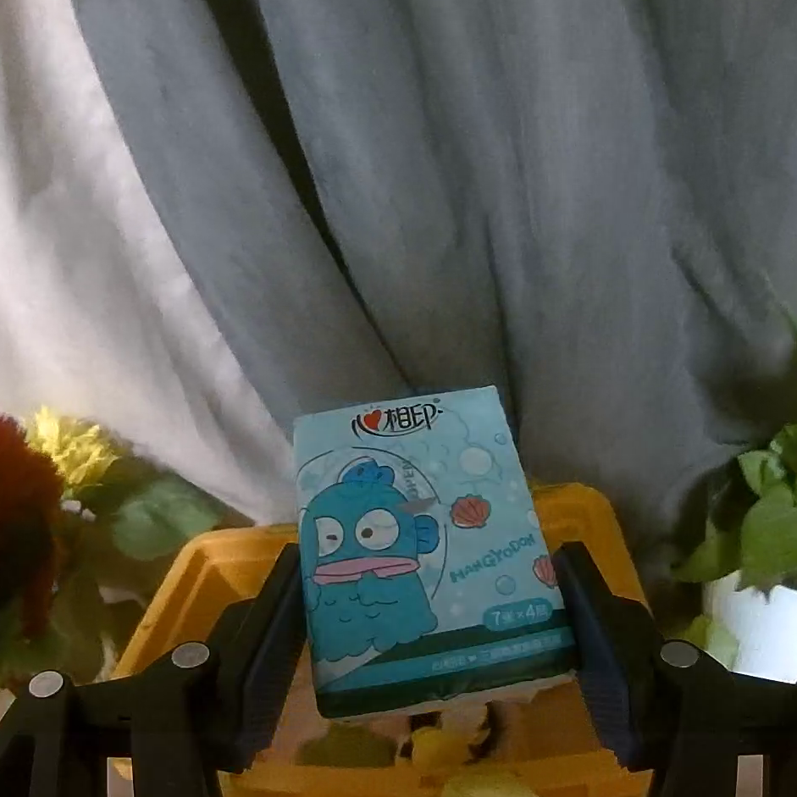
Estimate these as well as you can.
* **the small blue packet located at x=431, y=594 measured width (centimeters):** 5
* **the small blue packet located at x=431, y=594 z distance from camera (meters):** 0.09
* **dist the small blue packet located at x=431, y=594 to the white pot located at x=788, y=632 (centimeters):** 22
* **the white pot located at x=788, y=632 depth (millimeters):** 200
